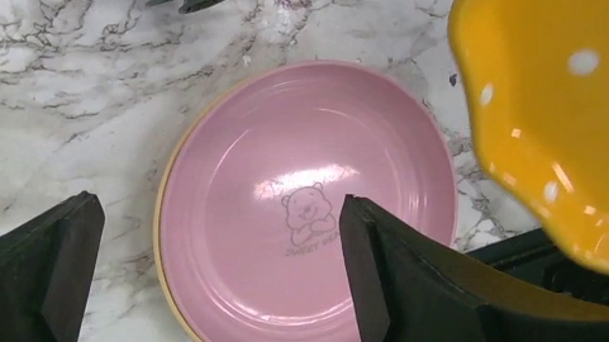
Exercise: find the lateral displacement from the fingertips to the orange-yellow dotted plate near column 546, row 25. (in millimeters) Answer: Estimate: 93 mm right.
Side offset from my fingertips to the pink plate near column 312, row 133 in millimeters? Answer: My estimate is 52 mm right.
gripper pushed 260 mm where it points... still short of the pink plate near column 312, row 133? Reply YES or NO. Answer: NO
How far in the gripper's pointing direction does the orange-yellow dotted plate near column 546, row 25 lie beyond the fingertips in millimeters? Answer: Around 34 mm forward.
